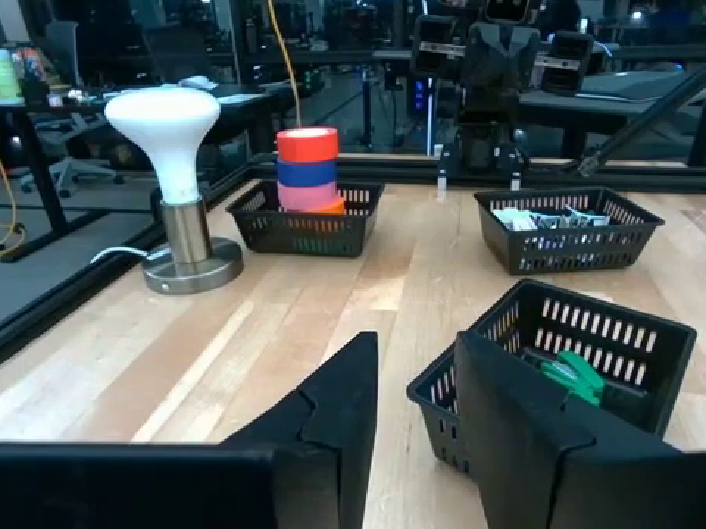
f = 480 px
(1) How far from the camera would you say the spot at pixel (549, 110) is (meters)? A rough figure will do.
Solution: 1.19 meters
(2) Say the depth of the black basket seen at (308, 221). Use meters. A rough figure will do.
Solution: 0.49 meters
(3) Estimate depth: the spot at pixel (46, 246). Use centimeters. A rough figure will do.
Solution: 282 centimeters
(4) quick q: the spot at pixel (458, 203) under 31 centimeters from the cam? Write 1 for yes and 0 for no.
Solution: 0
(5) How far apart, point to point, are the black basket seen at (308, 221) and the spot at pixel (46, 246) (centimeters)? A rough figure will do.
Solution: 290 centimeters
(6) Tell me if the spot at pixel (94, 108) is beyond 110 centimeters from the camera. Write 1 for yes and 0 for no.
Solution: 1
